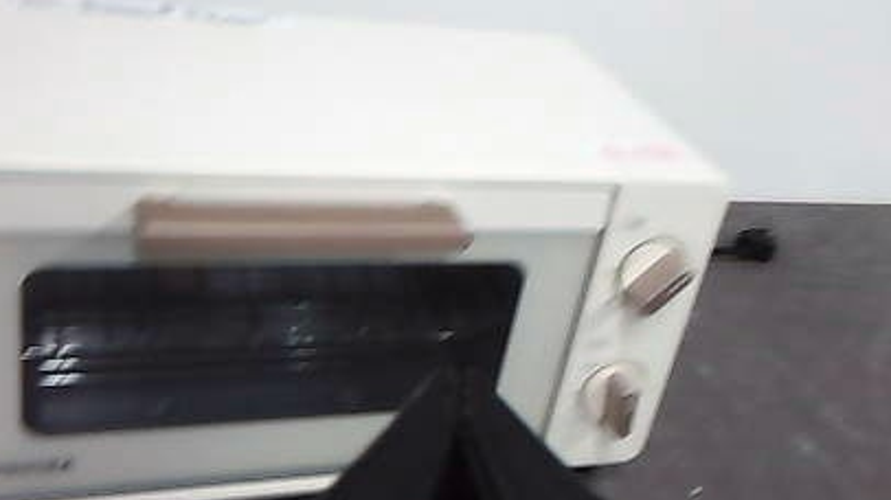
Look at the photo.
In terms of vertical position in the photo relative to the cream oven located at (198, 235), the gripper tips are further down.
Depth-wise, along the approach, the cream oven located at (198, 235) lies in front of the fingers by 245mm.
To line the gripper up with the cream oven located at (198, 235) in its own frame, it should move 99mm to the left and 72mm down.
